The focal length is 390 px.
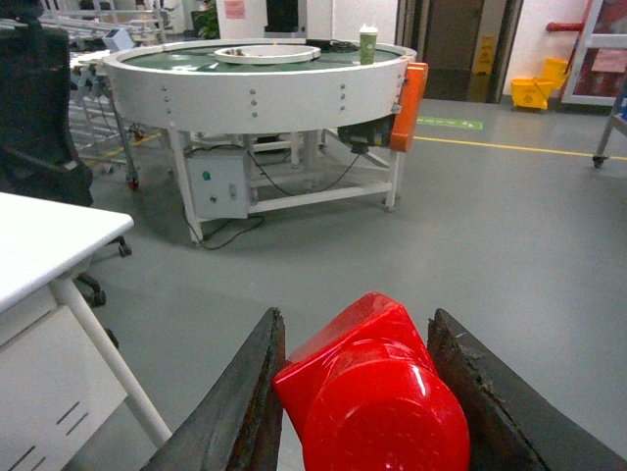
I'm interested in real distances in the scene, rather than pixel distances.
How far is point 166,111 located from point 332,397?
1.834 meters

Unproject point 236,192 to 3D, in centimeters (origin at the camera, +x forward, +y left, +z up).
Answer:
(187.6, 39.1, 25.2)

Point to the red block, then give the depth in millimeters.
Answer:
(377,393), 62 millimeters

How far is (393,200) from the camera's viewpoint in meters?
2.342

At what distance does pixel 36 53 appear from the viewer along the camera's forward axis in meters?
1.318

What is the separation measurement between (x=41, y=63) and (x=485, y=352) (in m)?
1.742

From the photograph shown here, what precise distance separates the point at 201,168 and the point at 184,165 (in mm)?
74

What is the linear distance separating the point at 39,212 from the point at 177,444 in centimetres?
83.0

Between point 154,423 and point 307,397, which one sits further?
point 154,423

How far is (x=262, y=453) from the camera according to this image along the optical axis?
7.6 cm

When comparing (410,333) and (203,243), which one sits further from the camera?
(203,243)

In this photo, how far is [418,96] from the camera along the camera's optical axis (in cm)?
197.1

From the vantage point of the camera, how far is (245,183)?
6.084 ft

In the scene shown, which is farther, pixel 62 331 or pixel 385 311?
pixel 62 331

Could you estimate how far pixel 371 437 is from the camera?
6.1 centimetres

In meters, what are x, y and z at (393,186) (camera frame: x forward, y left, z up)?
(2.299, -0.435, 0.343)

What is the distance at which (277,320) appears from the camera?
94mm

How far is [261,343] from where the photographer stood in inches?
3.22
